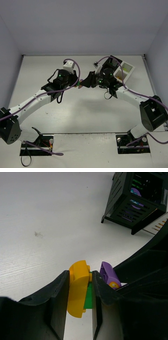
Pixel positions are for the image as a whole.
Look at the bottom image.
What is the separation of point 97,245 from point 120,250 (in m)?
0.070

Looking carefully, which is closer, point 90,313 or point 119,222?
point 90,313

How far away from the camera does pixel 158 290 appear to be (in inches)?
4.66

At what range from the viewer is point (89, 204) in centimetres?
40.6

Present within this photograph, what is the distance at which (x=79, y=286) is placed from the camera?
5.53 inches

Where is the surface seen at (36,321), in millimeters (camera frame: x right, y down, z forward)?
(-19, 26, 54)

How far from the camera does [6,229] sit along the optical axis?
332 millimetres

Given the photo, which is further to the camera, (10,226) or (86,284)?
(10,226)

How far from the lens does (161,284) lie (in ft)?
0.375

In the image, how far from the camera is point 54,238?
35.4 centimetres

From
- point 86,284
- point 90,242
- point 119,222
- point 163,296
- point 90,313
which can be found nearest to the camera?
point 163,296

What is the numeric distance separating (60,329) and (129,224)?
36.0 cm

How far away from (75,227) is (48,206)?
0.091 metres

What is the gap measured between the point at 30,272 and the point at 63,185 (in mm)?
265

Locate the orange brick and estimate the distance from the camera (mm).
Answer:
(78, 292), 144 mm

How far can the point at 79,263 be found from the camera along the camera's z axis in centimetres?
15.5

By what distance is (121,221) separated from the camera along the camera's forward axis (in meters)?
0.388

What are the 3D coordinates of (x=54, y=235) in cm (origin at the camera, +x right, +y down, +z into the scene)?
(-7.6, -5.4, 35.7)
